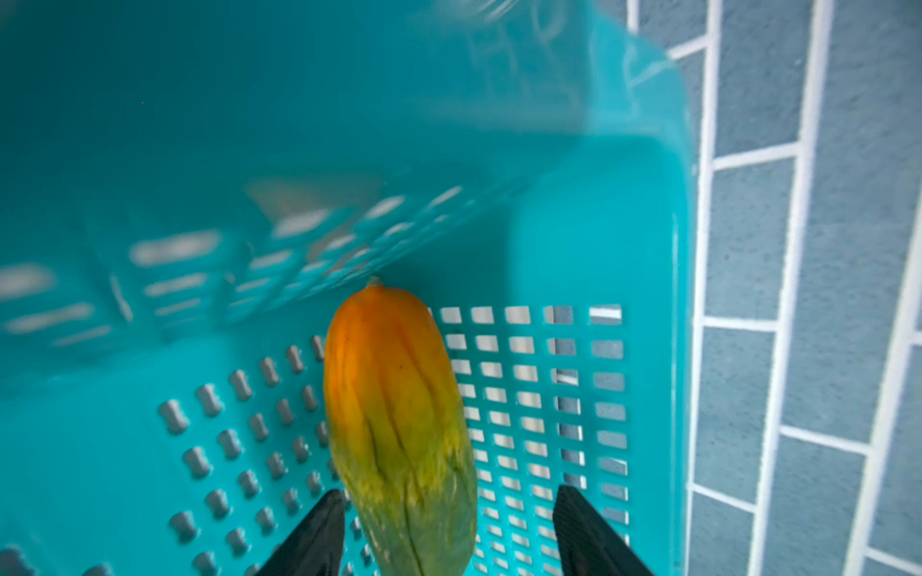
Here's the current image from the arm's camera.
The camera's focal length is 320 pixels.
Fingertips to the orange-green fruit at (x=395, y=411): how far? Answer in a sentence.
Distance is 28 millimetres.

